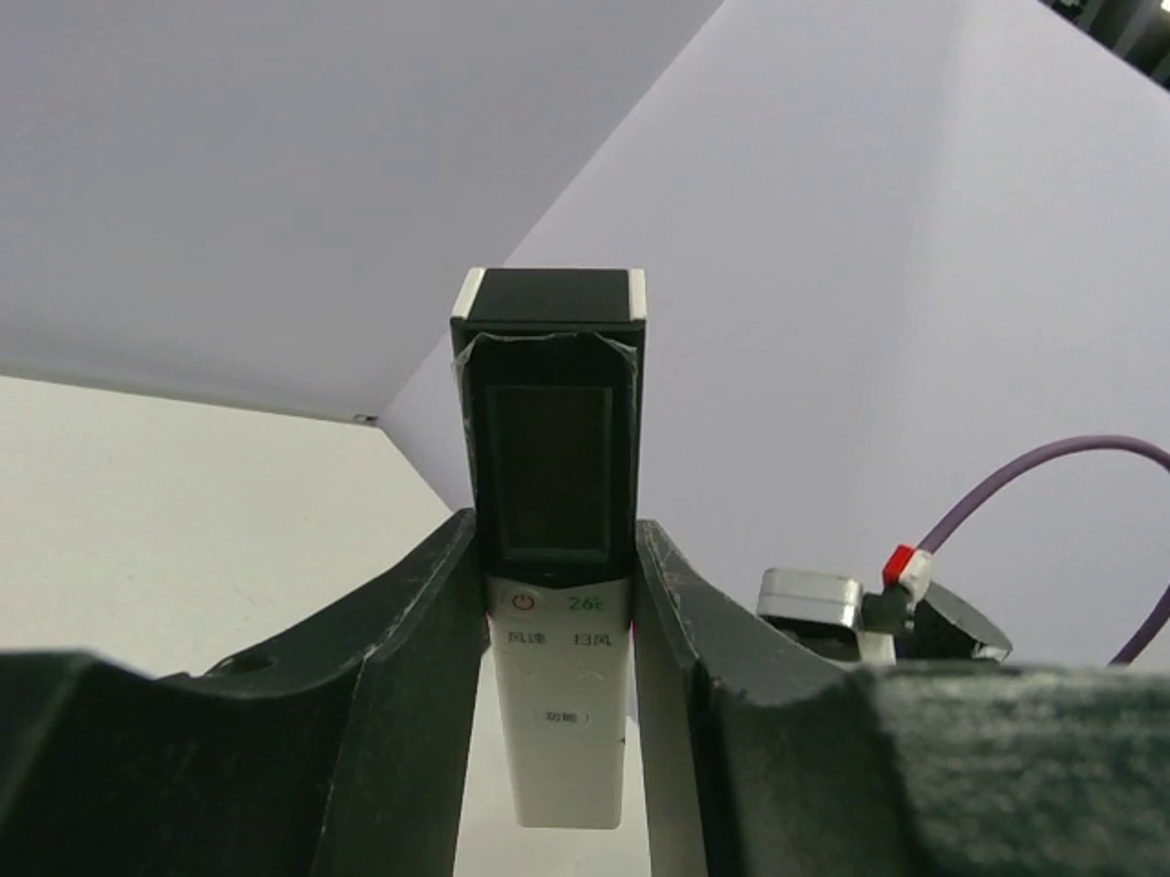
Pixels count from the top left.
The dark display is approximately 19 mm in width.
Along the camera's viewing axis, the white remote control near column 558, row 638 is 141 mm out.
